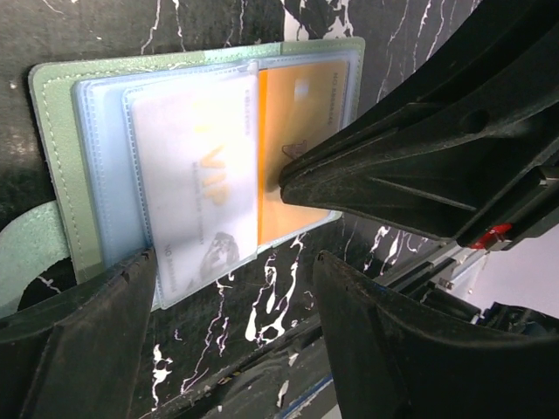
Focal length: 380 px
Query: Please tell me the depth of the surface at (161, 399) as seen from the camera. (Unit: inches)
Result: Approx. 7.5 inches
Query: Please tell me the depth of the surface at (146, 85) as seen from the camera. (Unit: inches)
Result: Approx. 4.7 inches
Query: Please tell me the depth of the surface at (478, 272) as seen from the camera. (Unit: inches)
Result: Approx. 27.2 inches
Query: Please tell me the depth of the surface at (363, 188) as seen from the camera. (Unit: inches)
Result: Approx. 6.7 inches
